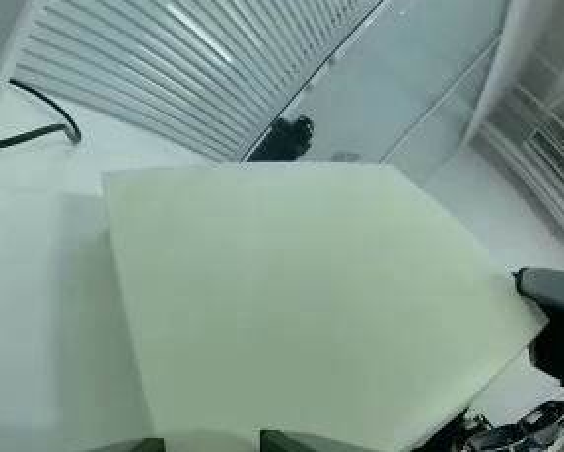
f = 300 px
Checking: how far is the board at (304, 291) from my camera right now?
Looks like 0.165 m.
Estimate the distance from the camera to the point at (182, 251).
It's about 0.160 m away.
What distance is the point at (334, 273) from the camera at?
Depth: 0.181 m.
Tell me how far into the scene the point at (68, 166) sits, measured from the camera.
I'd estimate 0.261 m.
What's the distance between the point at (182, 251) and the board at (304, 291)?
Just about 0.072 m.
